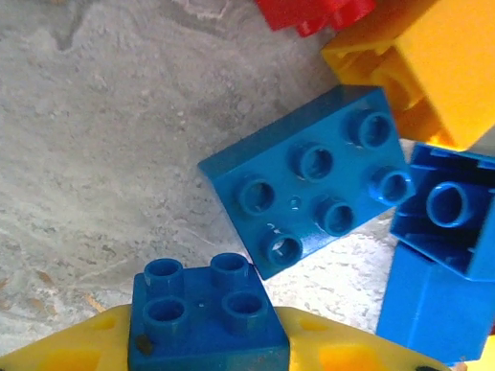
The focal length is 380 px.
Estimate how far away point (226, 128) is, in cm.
10.5
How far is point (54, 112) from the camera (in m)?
0.095
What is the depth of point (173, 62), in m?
0.097
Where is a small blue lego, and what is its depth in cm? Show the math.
Position in the image: (206, 331)
Opposite edges: (129, 335), (286, 335)
Size in pixels = 286 - 129 = 157 px
Physical size ~ 3.1 cm
Distance = focal length * physical size / size in pixels = 380 * 3.1 / 157 = 7.5 cm
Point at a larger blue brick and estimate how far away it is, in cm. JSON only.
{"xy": [311, 183], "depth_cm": 9.2}
